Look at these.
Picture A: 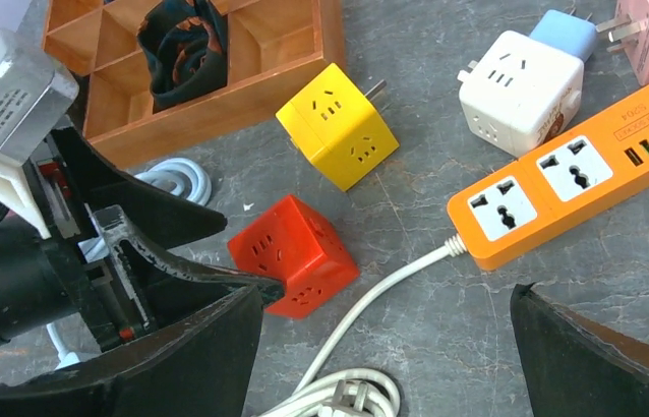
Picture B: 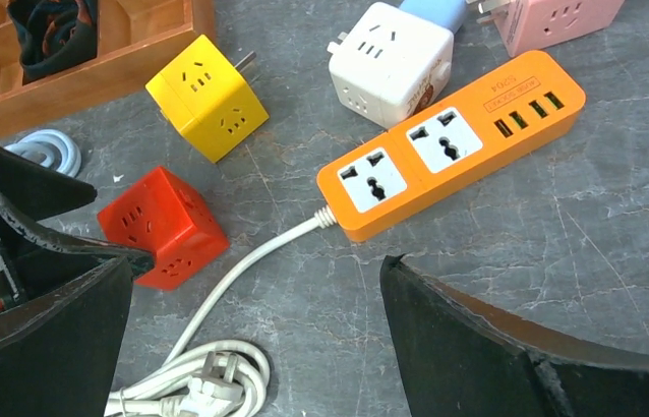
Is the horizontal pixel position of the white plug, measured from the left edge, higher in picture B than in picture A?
no
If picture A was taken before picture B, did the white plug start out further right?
yes
